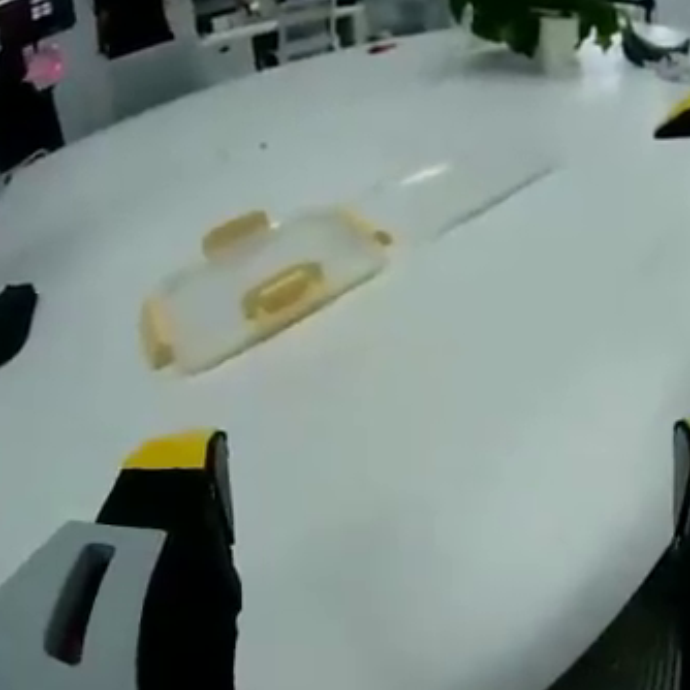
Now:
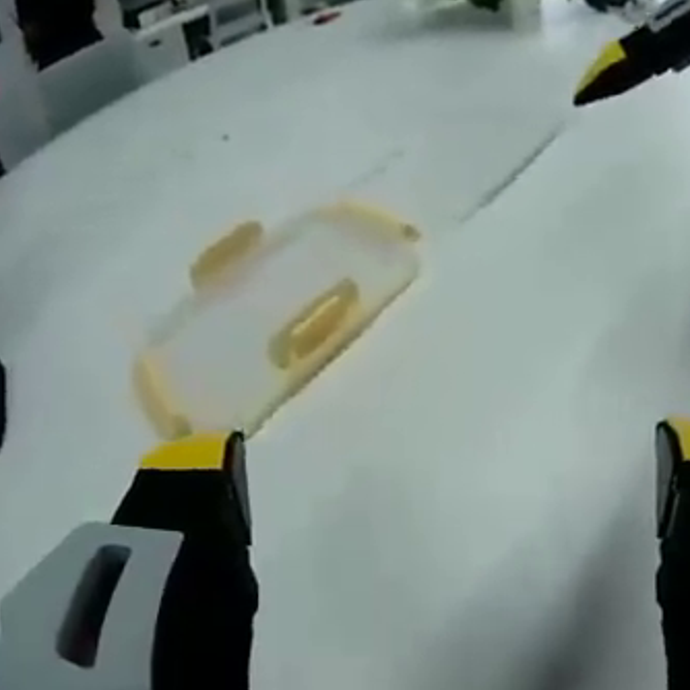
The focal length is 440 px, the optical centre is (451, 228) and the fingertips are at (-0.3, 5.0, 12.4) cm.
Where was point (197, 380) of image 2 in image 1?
[188, 322]
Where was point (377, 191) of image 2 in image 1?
[372, 202]
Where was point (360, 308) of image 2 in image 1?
[324, 286]
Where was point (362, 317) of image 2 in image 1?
[326, 293]
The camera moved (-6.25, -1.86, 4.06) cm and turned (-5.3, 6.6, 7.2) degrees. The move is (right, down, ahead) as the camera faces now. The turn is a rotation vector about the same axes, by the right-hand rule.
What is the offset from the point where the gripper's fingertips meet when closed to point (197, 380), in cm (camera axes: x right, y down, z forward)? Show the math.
In image 1: (188, 322)
Lens distortion: too large to triangulate
Estimated depth ≈ 21.0 cm
Right of the camera ≈ -14.5 cm
Down from the camera ≈ 8.7 cm
Offset = (right, down, depth) − fingertips = (-14.5, 8.7, 21.0) − (-0.3, 5.0, 12.4) = (-14.2, 3.7, 8.6) cm
Between the fingers? no
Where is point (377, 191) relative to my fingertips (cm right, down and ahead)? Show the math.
In image 1: (372, 202)
Lens distortion: small
With the camera's turn undone = (372, 202) rotated by (5.3, -6.6, -7.2) degrees = (312, 173)
Shift in x = 312 − 377 = -65 px
Pixels from centre = 312 − 451 = -139 px
Depth = (focal length × move right − pixels from centre × move ahead) / shift = (440 × (-6.25) − (-139) × 4.06) / (-65) = (-2750 − (-564.34)) / (-65) = -2185.66 / (-65) = 33.6 cm
Right of the camera = (x − centre x) × depth / focal length = (377 − 451) × 33.6 / 440 = -5.7 cm
Down from the camera = (y − centre y) × depth / focal length = (191 − 228) × 33.6 / 440 = -2.8 cm
Offset = (right, down, depth) − fingertips = (-5.7, -2.8, 33.6) − (-0.3, 5.0, 12.4) = (-5.4, -7.8, 21.2) cm
Between the fingers? no
